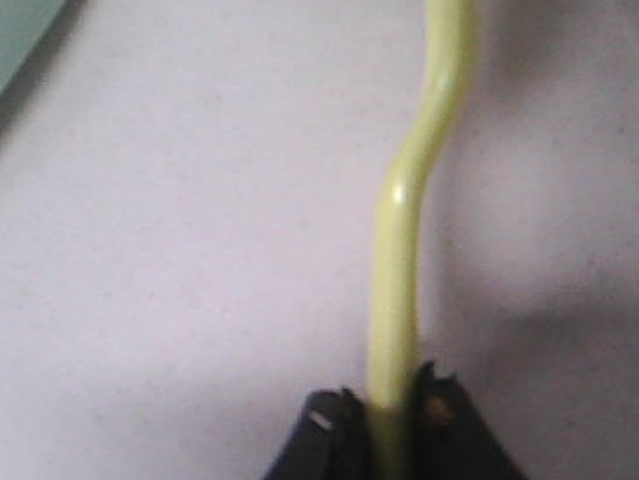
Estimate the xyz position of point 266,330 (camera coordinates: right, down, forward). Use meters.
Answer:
(-0.009, 0.015, 0.144)

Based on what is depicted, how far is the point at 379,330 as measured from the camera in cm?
13.0

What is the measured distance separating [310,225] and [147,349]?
0.035 metres

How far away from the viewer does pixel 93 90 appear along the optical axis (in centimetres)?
15.0

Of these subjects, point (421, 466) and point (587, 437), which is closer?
point (421, 466)

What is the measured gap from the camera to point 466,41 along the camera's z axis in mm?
133

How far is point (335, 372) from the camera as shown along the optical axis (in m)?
0.142

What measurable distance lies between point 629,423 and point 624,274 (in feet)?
0.074

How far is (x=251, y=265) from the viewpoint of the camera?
145 millimetres

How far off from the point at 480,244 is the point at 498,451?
4.8 cm

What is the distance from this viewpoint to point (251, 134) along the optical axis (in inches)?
5.67

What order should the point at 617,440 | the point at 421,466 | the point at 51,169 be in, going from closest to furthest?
the point at 421,466
the point at 617,440
the point at 51,169

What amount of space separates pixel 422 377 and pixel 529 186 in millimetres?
34

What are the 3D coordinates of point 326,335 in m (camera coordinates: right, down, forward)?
(0.001, 0.016, 0.142)

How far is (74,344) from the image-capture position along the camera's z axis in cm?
15.2

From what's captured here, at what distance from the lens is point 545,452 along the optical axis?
13.3cm

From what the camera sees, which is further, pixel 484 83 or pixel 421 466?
pixel 484 83

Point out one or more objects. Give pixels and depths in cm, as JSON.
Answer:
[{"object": "fork", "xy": [414, 170], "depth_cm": 13.2}]
